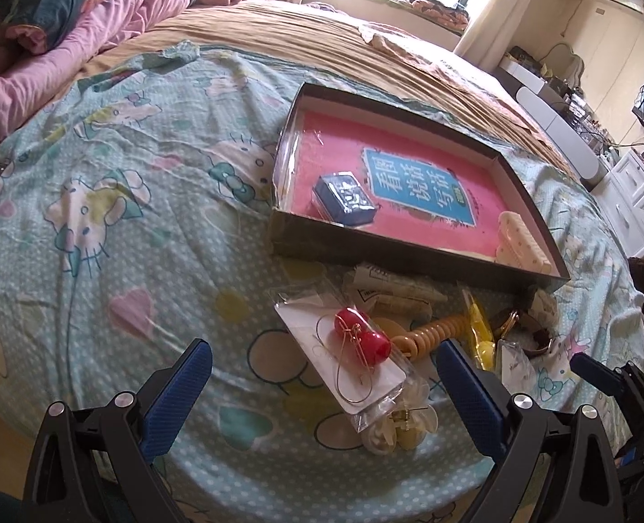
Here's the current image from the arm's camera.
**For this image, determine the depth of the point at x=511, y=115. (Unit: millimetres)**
~675 mm.

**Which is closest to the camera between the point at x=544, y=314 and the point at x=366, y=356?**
The point at x=366, y=356.

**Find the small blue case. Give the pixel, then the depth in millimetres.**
x=344, y=199, 187 mm

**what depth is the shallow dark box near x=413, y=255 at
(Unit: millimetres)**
~170 mm.

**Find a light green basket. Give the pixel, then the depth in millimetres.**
No light green basket in view.

